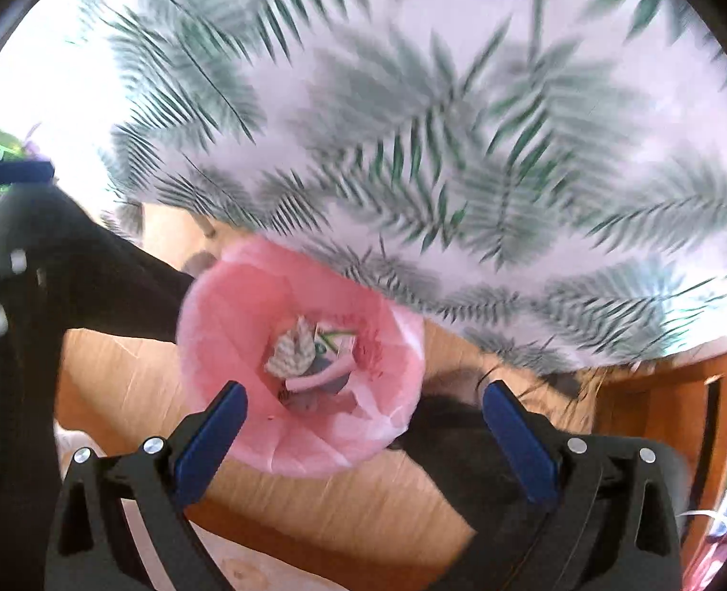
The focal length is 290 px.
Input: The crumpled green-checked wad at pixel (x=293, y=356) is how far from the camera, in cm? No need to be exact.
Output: 54
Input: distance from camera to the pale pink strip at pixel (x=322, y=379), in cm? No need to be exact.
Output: 51
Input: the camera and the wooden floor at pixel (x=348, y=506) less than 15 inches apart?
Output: no
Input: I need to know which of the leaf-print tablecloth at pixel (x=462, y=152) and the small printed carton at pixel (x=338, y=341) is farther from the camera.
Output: small printed carton
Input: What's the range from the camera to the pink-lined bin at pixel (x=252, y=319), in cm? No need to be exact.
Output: 50
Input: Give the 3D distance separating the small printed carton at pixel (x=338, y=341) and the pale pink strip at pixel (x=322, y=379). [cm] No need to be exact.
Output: 8
